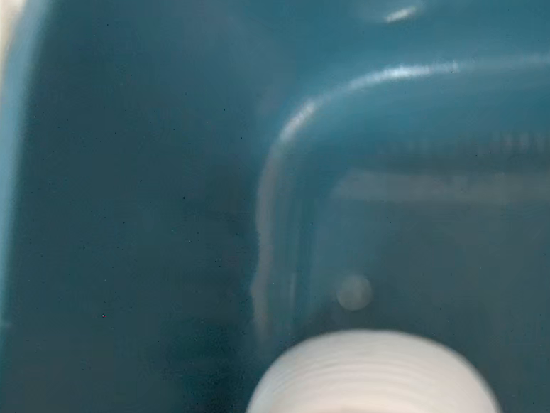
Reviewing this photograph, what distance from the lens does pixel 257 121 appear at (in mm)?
118

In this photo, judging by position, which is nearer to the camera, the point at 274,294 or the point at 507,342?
the point at 507,342

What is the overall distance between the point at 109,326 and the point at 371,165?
6.8 centimetres

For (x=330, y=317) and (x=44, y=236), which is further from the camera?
(x=330, y=317)

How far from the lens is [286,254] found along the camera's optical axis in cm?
12.2

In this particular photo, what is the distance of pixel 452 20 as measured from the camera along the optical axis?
4.23 inches

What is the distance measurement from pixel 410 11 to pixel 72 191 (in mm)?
76

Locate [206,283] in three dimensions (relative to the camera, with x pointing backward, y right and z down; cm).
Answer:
(-10.7, -1.4, 1.6)

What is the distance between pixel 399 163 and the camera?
0.12 m

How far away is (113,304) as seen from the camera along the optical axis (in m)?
0.09

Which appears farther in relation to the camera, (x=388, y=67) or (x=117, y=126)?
(x=388, y=67)

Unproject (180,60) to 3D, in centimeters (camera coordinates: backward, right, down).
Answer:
(-9.7, -1.6, -2.4)

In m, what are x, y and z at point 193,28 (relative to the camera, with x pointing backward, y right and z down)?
(-0.096, -0.013, -0.029)

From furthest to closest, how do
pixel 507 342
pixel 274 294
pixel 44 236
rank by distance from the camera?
pixel 274 294 → pixel 507 342 → pixel 44 236

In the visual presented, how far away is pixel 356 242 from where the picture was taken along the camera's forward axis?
4.61 inches

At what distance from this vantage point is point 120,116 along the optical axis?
3.50 inches

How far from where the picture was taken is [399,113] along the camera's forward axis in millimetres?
119

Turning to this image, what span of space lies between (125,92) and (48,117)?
14mm

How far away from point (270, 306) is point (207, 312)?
19mm

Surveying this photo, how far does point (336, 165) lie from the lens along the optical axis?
12.2cm

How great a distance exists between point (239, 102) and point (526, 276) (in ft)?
0.24

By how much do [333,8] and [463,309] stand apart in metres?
0.07

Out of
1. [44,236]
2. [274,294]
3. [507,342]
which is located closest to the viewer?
[44,236]
